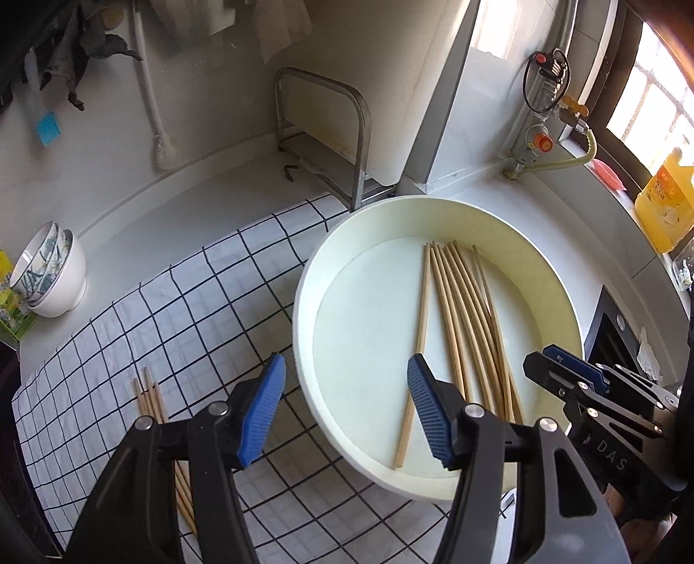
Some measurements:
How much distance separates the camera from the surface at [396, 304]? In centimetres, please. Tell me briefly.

About 26.3 cm.

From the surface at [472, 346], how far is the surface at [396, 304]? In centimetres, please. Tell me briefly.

Roughly 8.9 cm in a straight line.

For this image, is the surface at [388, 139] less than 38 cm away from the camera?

yes

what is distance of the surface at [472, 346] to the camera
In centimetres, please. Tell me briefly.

24.0 cm.

